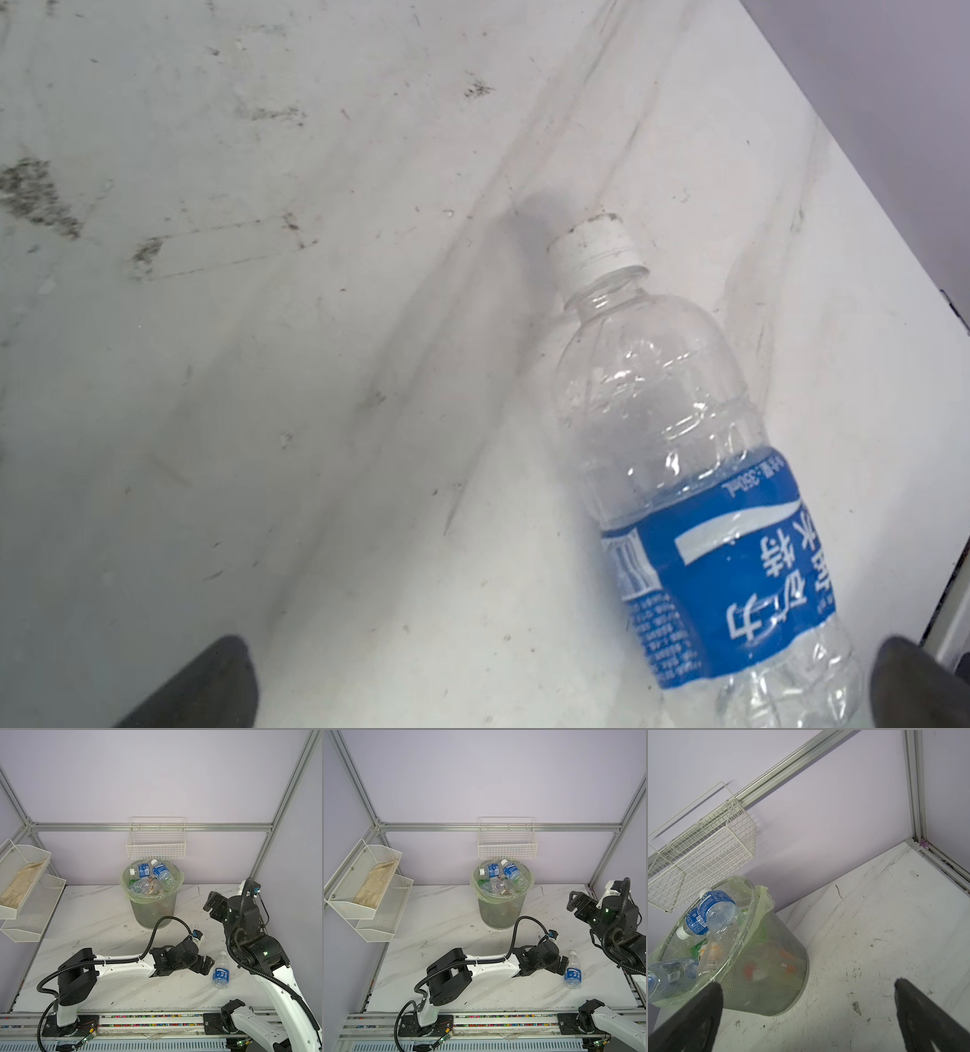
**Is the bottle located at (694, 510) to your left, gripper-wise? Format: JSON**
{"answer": false}

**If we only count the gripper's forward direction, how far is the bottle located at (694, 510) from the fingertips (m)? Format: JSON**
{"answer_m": 0.077}

